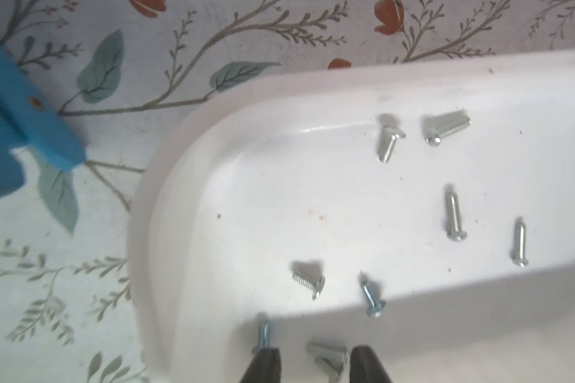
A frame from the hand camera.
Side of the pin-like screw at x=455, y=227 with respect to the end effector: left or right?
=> Pretty sure it's right.
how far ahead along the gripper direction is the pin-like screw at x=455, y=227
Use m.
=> 0.070 m along the approach axis.
